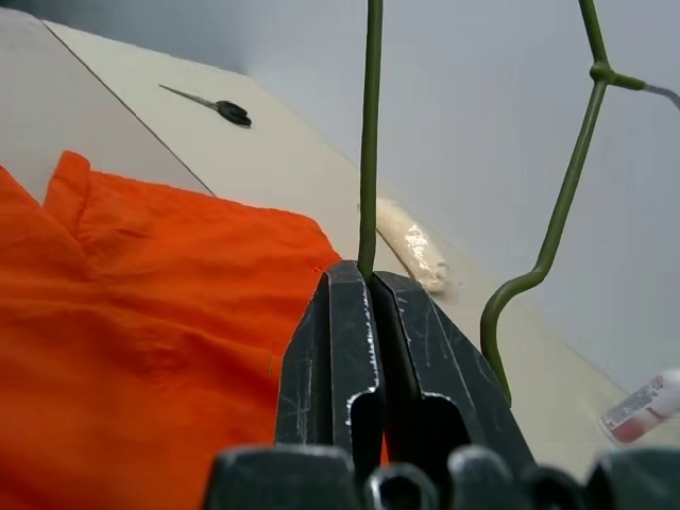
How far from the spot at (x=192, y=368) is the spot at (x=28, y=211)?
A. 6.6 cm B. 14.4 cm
B. 14.4 cm
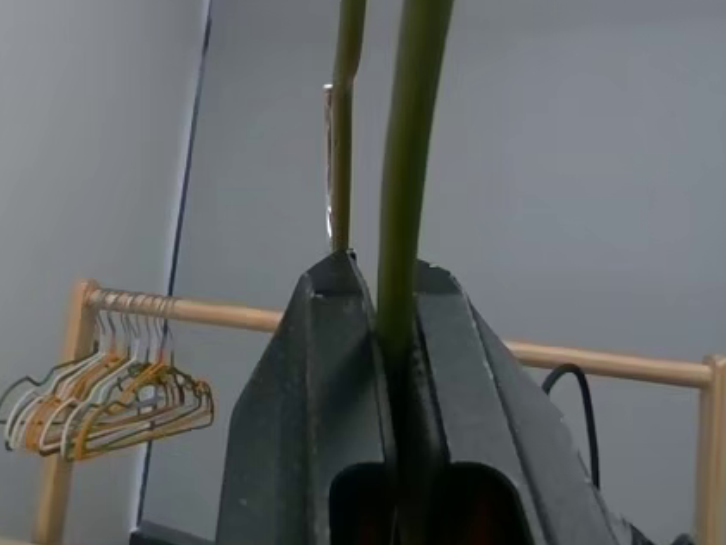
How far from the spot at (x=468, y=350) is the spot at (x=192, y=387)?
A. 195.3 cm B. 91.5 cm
B. 91.5 cm
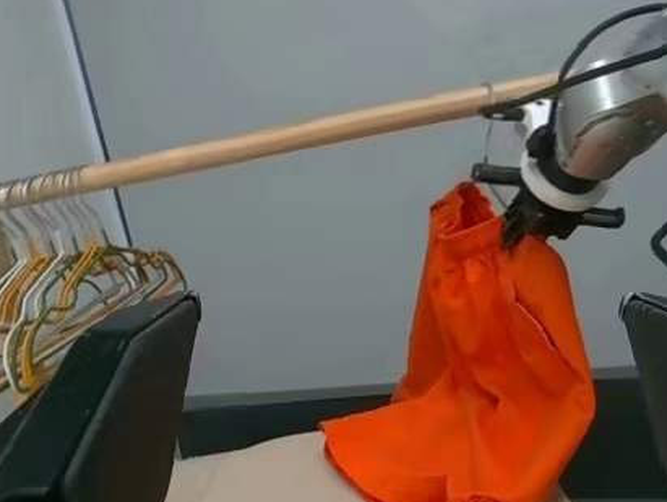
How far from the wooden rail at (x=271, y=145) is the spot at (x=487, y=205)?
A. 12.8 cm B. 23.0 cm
B. 23.0 cm
